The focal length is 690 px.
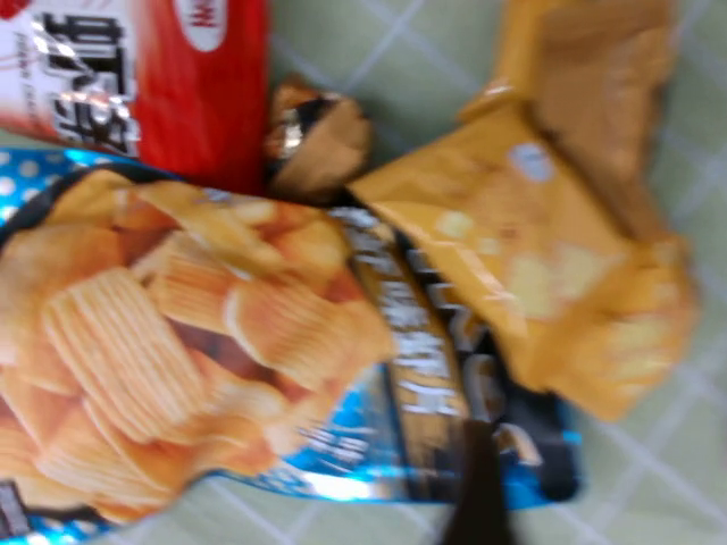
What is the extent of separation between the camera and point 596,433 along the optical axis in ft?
0.959

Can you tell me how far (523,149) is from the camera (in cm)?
24.4

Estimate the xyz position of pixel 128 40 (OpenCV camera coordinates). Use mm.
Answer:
(-75, -80, 225)

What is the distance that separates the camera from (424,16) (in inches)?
12.05

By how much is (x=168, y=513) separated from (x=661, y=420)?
0.680ft

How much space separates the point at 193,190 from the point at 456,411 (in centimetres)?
12.2

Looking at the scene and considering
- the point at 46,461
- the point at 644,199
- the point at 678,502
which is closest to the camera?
the point at 46,461

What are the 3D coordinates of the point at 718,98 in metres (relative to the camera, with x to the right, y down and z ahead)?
(0.162, -0.086, 0.316)

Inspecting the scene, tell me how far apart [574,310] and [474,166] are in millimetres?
61

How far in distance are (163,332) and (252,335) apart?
2.8 centimetres

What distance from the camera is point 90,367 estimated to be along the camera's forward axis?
0.217 meters

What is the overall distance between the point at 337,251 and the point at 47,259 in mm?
95

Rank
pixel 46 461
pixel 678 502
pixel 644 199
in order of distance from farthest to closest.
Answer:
pixel 678 502, pixel 644 199, pixel 46 461

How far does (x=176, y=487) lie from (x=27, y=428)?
52 mm

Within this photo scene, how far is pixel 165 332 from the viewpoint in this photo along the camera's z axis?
0.219 metres

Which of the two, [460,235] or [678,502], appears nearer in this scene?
[460,235]

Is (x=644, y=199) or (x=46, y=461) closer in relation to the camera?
(x=46, y=461)

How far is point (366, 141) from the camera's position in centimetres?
25.8

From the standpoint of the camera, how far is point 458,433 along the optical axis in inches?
9.99

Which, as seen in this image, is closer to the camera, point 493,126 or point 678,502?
point 493,126

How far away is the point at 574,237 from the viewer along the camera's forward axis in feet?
0.786

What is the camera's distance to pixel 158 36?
9.02 inches

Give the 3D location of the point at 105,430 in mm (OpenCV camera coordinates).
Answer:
(-81, 46, 220)
